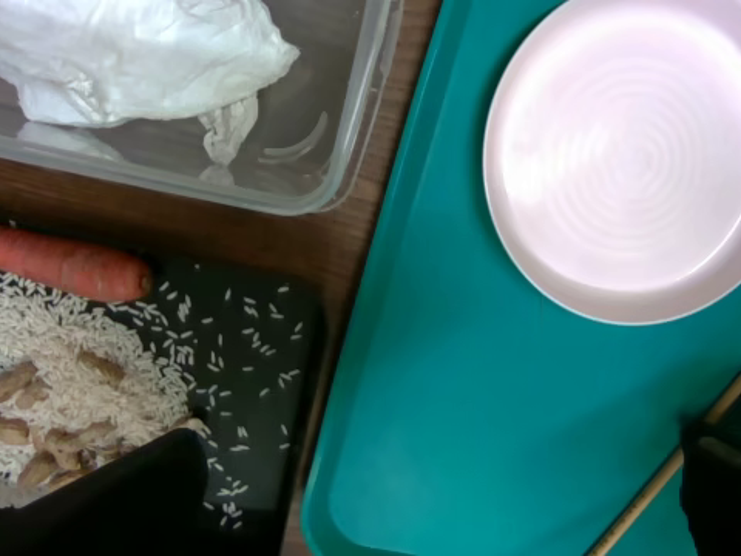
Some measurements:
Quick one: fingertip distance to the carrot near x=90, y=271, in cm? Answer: 23.2 cm.
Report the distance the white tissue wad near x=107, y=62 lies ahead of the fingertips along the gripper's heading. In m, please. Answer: 0.166 m.
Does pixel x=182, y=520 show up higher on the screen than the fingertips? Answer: No.
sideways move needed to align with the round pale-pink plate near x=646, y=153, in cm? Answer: Right 11.6 cm.
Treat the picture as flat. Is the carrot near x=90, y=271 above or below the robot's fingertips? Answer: Above.
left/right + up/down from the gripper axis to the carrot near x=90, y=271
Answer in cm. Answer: Left 17.4 cm; down 3.1 cm.
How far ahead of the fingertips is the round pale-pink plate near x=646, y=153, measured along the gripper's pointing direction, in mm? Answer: 221 mm.
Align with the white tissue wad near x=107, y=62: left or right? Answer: Left.
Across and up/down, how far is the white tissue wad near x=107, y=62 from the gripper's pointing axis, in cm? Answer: Left 14.8 cm; up 6.2 cm.
